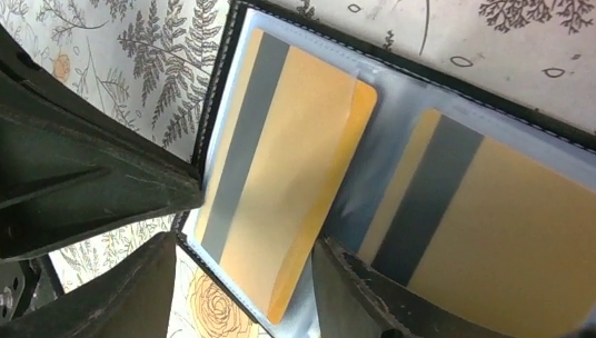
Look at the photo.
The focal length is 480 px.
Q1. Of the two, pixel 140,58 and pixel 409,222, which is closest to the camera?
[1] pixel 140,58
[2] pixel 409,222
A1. [2]

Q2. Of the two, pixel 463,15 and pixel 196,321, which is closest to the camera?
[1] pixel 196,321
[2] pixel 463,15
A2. [2]

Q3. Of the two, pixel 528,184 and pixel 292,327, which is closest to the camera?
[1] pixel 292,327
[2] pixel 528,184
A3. [2]

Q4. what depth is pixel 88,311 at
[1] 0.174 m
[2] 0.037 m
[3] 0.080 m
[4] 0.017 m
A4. [3]

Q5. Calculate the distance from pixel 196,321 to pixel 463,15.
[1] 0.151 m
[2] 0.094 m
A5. [1]

